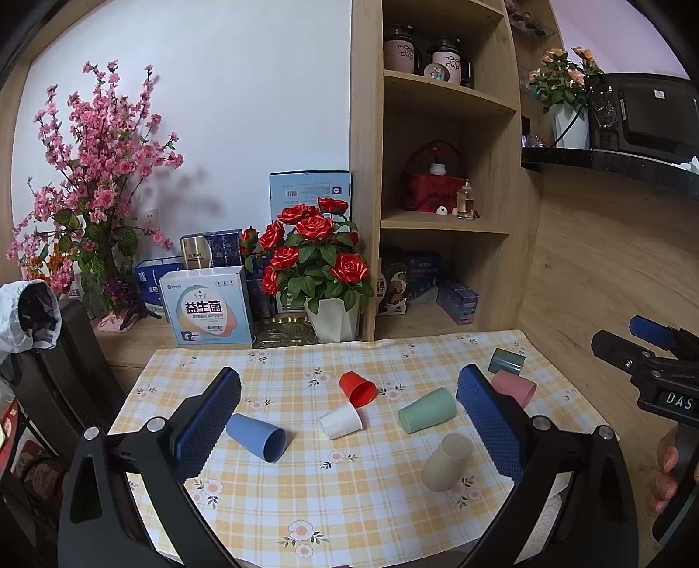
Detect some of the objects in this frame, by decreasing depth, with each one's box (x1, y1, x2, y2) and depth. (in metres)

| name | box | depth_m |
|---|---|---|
| white blue box | [405, 251, 443, 305] | 1.001 |
| white blue box | [135, 256, 184, 315] | 0.842 |
| white blue box | [269, 170, 352, 220] | 0.825 |
| red gift basket | [401, 140, 465, 214] | 0.812 |
| white blue box | [160, 266, 253, 346] | 0.728 |
| red rose potted plant | [241, 198, 373, 343] | 0.608 |
| red cup | [339, 371, 377, 408] | 0.578 |
| red cup | [491, 370, 537, 409] | 0.484 |
| green cup | [398, 387, 457, 434] | 0.470 |
| white cup | [319, 402, 363, 440] | 0.457 |
| blue cup | [225, 413, 287, 463] | 0.430 |
| beige cup | [421, 433, 473, 492] | 0.326 |

